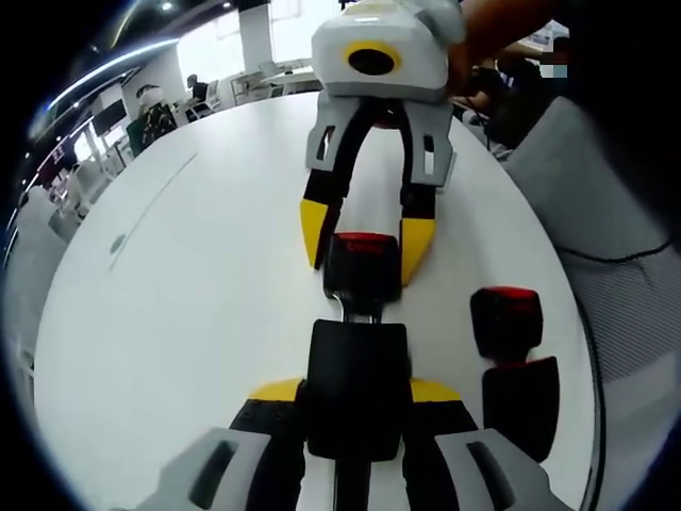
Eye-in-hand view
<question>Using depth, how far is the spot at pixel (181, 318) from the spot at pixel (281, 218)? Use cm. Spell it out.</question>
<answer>Thirteen centimetres.</answer>
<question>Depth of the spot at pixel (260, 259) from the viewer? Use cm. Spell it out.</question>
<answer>Seventeen centimetres.</answer>
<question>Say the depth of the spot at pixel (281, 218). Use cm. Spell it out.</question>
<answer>Twenty centimetres.</answer>
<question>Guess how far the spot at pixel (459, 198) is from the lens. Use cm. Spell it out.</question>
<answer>Twenty-two centimetres.</answer>
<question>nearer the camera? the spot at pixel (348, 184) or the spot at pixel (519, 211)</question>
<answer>The spot at pixel (348, 184).</answer>
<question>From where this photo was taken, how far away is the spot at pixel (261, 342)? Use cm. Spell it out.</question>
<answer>Fourteen centimetres.</answer>
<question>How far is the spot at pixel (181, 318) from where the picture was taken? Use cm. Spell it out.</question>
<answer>Fourteen centimetres.</answer>
